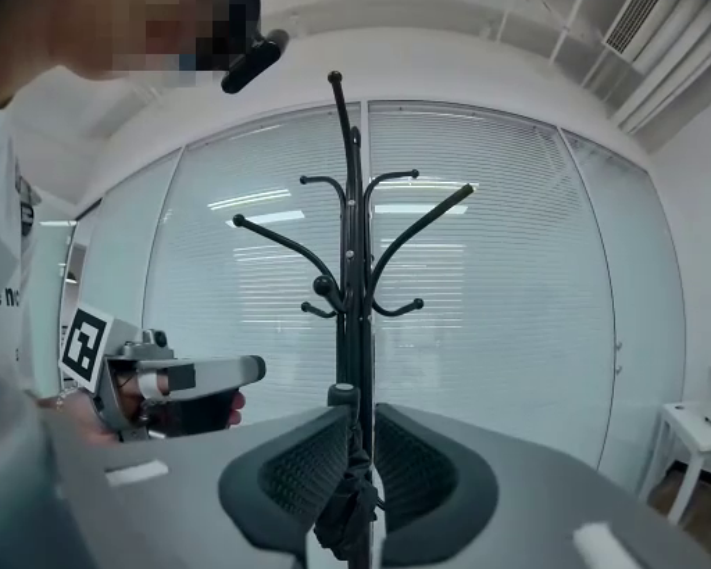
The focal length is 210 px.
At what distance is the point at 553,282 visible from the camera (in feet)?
2.390

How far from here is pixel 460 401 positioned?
0.699 meters

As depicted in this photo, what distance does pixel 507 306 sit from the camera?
744 mm

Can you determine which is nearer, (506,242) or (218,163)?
(506,242)

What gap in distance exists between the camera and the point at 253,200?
3.424 ft

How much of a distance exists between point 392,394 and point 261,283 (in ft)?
2.427

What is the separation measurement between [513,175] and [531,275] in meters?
0.529

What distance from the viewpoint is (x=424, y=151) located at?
0.936 metres

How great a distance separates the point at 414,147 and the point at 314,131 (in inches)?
23.28

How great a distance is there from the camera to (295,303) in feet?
2.861

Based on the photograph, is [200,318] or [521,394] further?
[200,318]

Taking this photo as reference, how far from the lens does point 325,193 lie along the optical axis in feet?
3.217

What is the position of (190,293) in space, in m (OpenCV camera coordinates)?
(-0.888, 0.031, 0.980)

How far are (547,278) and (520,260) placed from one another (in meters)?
0.166

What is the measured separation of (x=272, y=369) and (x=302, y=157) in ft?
3.568

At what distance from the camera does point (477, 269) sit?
790 millimetres

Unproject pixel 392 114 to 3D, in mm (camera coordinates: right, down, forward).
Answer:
(195, -975, 1023)

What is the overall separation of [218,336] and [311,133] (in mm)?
1208

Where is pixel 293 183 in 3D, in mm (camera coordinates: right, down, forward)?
(-319, -521, 1025)

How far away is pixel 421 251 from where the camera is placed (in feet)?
2.731

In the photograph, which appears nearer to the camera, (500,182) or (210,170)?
(500,182)
